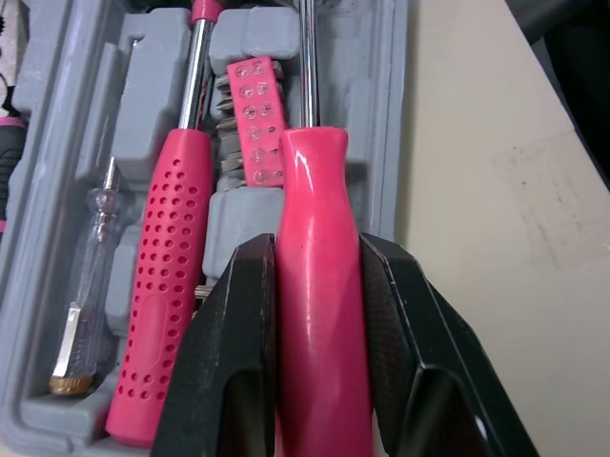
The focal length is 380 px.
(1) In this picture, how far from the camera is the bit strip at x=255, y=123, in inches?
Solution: 4.6 inches, roughly.
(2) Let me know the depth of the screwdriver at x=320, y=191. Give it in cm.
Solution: Looks like 9.0 centimetres.
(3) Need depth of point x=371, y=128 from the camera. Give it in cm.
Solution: That's 13.3 centimetres.
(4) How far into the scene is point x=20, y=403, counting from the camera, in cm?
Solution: Looks like 10.3 centimetres.
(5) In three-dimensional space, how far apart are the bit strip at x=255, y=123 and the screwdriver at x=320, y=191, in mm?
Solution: Around 41 millimetres, point to point.
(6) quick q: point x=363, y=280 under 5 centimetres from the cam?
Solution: no
